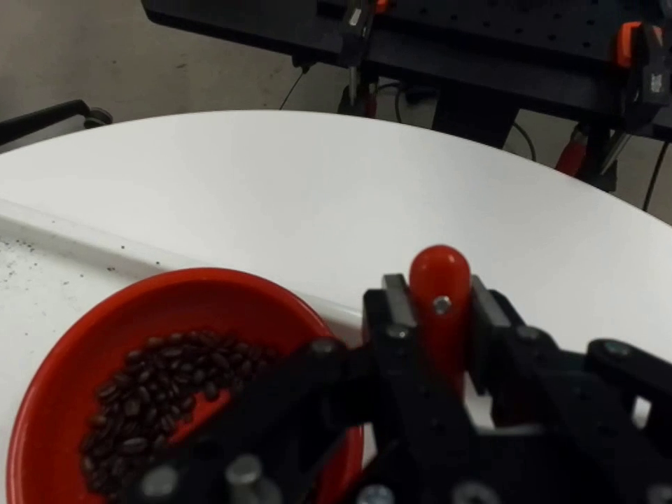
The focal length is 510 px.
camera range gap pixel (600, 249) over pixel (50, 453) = 9.6 cm
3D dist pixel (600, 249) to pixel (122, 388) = 30.6 cm
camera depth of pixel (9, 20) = 150.2 cm
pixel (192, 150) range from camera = 37.8 cm
